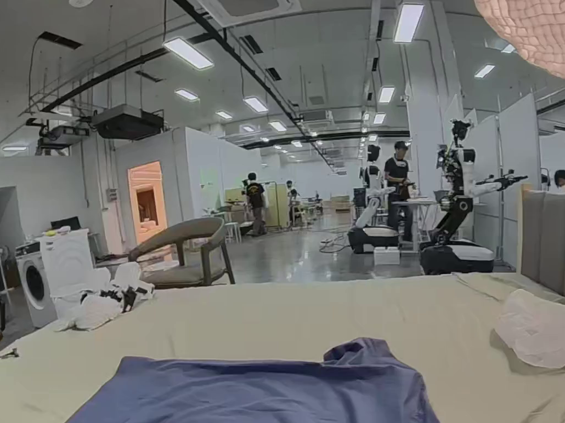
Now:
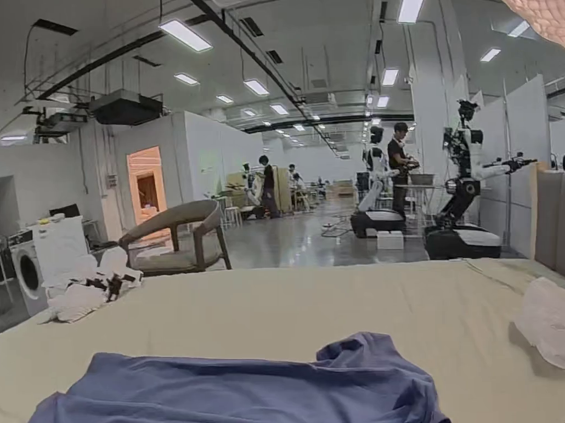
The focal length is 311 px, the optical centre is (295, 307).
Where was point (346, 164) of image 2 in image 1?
[343, 179]
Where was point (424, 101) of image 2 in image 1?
[419, 120]
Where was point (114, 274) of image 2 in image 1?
[128, 286]
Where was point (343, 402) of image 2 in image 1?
[349, 395]
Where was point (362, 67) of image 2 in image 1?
[359, 84]
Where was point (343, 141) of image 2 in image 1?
[340, 157]
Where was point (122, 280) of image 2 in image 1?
[136, 292]
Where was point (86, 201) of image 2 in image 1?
[87, 214]
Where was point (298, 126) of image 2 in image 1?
[296, 142]
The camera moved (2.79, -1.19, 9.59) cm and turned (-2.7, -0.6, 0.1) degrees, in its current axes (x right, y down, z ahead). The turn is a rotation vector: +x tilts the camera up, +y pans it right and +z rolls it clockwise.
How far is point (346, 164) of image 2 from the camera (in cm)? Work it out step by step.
Match in image 1: (343, 179)
Lens distortion: too large to triangulate
Depth by eye ≈ 734.0 cm
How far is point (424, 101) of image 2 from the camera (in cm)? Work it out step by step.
Match in image 1: (419, 120)
Lens distortion: too large to triangulate
Depth by eye ≈ 481.7 cm
